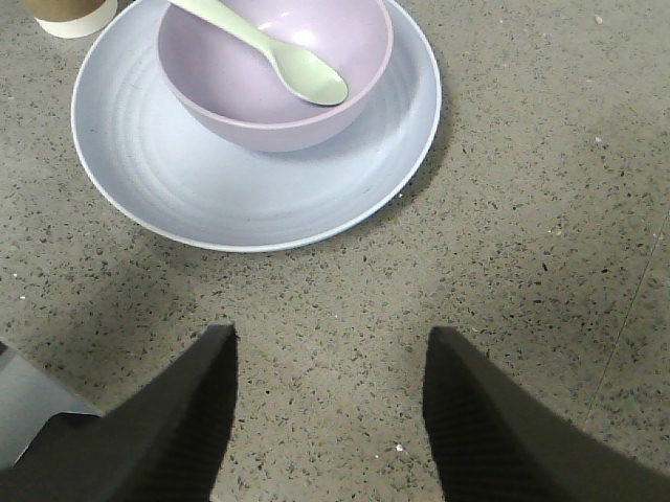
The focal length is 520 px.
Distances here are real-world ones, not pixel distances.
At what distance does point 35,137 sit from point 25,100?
0.110 ft

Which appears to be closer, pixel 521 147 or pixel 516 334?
pixel 516 334

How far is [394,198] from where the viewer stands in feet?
1.02

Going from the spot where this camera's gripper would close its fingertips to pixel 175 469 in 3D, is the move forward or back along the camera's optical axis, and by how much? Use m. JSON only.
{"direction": "back", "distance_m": 0.043}

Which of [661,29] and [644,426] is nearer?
[644,426]

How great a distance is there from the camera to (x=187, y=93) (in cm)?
29.5

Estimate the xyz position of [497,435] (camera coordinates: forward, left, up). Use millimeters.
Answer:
(78, -24, -30)

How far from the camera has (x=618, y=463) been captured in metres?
0.07

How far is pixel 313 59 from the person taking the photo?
0.34m

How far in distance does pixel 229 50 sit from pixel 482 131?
0.17 m

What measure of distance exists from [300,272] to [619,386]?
17.4cm

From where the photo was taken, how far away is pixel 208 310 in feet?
0.93

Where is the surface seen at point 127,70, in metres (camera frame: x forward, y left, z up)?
(0.331, 0.130, 0.104)

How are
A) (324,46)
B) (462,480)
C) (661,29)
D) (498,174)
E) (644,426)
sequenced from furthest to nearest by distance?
(661,29), (324,46), (498,174), (644,426), (462,480)

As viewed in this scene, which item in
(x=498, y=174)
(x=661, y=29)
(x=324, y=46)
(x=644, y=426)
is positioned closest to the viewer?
(x=644, y=426)

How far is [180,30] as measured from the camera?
30.5 centimetres

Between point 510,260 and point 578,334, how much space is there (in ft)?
0.17

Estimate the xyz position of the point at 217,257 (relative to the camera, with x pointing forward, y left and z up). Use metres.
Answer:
(0.298, 0.067, -0.013)

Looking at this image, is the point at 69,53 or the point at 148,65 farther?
the point at 69,53

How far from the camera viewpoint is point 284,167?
312 millimetres

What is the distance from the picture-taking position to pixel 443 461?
0.11 metres

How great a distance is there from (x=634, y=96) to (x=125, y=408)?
0.37 metres

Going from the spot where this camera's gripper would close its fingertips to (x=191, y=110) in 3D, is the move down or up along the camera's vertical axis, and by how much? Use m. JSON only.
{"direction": "up", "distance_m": 0.096}

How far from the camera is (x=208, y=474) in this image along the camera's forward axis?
10.0 centimetres

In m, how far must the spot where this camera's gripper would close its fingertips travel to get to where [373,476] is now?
0.16

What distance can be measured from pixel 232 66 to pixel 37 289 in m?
0.18

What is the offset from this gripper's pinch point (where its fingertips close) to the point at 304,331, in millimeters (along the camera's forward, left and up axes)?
(158, 16, -21)
